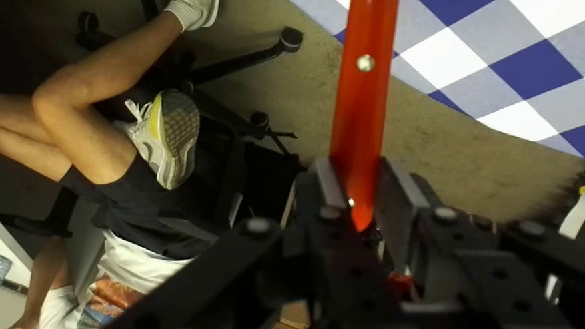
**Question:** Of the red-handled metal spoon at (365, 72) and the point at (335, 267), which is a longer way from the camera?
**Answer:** The red-handled metal spoon at (365, 72).

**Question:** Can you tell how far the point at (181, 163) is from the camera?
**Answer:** ~114.0 centimeters.

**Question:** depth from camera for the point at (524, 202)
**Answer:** ~180.6 centimeters.

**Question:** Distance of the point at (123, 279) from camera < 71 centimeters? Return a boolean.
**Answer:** False

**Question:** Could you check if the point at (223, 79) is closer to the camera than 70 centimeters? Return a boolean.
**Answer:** False

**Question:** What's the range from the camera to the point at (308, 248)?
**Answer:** ~12.0 centimeters.

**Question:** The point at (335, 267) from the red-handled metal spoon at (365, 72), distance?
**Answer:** ~7.1 centimeters.

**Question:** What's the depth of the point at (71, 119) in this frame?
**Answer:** ~96.2 centimeters.

